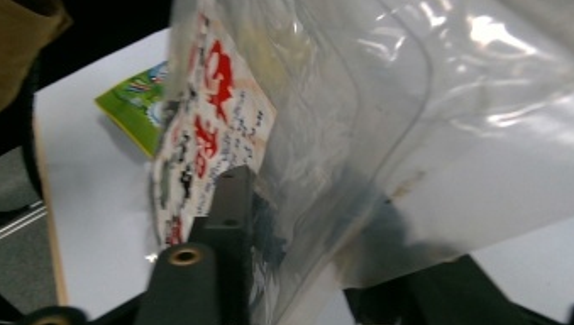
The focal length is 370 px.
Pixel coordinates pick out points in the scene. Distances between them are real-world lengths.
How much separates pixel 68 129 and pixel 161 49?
150mm

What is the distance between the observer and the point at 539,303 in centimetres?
20.2

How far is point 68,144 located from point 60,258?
0.457ft

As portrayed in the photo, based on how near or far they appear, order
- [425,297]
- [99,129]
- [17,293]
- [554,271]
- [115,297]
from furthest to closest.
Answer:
[17,293] → [99,129] → [115,297] → [554,271] → [425,297]

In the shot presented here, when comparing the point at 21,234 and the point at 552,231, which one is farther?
the point at 21,234

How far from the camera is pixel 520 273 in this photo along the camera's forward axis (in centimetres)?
21.4

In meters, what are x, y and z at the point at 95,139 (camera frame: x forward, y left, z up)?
(0.365, 0.198, 0.024)

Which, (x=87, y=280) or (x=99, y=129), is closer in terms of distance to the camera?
(x=87, y=280)

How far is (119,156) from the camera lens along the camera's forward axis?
0.341m

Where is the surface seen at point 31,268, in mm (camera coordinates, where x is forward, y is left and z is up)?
(1104, 817, -339)

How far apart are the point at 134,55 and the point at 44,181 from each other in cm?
20.4

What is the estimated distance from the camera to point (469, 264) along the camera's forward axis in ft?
0.227

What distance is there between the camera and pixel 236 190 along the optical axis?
0.306ft

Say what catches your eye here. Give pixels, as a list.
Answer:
- bag (373,136)

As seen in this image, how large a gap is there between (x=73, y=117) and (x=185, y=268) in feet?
1.343

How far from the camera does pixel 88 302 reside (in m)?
0.247

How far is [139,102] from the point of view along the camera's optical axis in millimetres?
351

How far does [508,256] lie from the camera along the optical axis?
0.221 meters
